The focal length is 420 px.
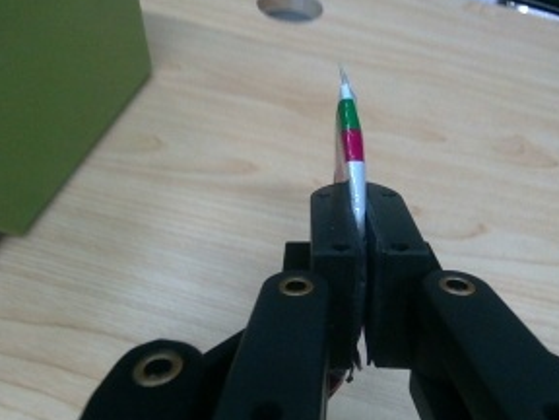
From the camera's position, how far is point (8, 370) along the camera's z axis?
0.495 ft

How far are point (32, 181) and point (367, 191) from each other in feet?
0.458

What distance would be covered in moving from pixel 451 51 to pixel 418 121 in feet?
0.287

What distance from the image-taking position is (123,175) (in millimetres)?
205

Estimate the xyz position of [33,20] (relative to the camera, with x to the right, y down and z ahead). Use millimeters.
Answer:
(-86, -67, 153)

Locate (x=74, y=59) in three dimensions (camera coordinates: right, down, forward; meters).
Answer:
(-0.085, -0.063, 0.180)

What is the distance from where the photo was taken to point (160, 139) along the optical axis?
221 millimetres

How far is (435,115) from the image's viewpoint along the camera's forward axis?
0.249m

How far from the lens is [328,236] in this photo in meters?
0.086

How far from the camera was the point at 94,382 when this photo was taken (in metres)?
0.150

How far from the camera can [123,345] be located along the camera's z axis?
0.158 meters

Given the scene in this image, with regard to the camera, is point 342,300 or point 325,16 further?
point 325,16

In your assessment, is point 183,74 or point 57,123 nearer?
point 57,123

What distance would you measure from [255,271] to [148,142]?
9.1 centimetres

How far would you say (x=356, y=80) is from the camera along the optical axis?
0.861 ft

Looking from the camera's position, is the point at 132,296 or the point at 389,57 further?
the point at 389,57

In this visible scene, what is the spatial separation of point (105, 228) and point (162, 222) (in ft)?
0.076
